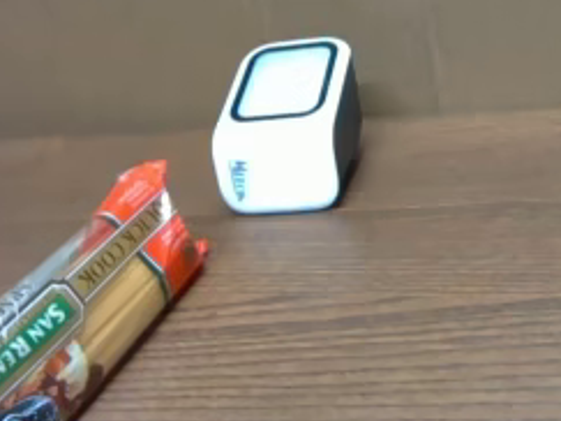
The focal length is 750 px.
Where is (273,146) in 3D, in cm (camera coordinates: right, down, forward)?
(-0.2, -4.4, 52.3)

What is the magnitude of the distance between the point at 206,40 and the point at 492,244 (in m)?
0.371

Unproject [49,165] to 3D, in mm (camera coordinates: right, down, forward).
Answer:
(-207, -43, 748)

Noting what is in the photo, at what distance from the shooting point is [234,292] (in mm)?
472

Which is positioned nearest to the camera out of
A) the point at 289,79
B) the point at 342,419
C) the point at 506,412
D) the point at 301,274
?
the point at 506,412

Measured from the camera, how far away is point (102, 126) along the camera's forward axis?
811mm

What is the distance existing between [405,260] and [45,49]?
49.0cm

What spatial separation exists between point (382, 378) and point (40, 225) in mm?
356

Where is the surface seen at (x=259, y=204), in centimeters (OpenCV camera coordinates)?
(-1.2, -0.4, 54.8)

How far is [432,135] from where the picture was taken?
0.600 meters

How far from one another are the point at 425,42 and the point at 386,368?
1.095ft

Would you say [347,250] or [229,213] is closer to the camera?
[347,250]

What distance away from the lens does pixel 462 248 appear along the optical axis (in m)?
0.448

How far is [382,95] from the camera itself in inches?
25.95

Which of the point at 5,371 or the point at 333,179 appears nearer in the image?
the point at 5,371

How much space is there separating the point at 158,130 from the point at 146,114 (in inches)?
0.80

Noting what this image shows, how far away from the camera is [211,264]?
51.1cm

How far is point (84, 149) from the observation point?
0.766 m

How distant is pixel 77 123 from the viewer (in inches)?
32.39

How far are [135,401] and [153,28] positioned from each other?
0.413 m

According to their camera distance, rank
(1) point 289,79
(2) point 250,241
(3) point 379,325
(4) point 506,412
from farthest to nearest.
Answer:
(1) point 289,79 → (2) point 250,241 → (3) point 379,325 → (4) point 506,412

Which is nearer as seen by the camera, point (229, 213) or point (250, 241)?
point (250, 241)

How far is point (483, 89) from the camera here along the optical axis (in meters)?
0.615
